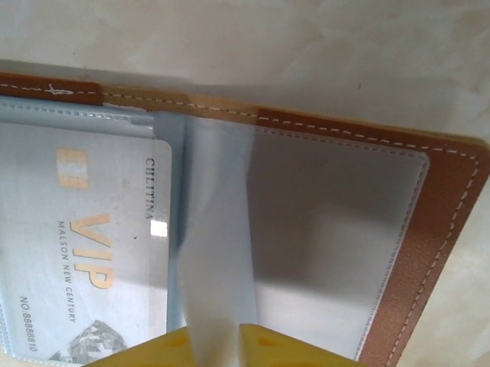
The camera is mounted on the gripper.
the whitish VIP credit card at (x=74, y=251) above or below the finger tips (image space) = above
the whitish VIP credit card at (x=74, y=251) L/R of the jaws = left
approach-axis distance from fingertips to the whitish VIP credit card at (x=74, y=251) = 28mm
